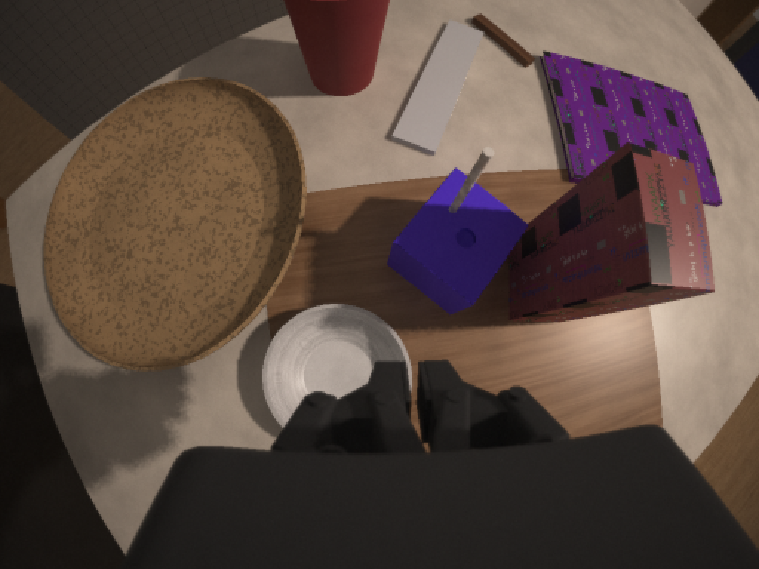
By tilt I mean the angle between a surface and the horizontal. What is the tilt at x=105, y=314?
~22°
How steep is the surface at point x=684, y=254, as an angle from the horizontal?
~0°
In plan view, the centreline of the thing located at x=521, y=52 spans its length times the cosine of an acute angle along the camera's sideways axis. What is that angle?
~51°
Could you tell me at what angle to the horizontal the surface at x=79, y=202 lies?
~27°
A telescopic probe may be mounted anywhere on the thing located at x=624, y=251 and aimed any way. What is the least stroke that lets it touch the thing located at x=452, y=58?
~8 cm
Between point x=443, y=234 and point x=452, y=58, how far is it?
~19 cm
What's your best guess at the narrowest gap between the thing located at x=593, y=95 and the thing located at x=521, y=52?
~1 cm
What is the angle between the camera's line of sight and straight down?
~10°
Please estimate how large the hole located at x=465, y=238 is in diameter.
~1 cm
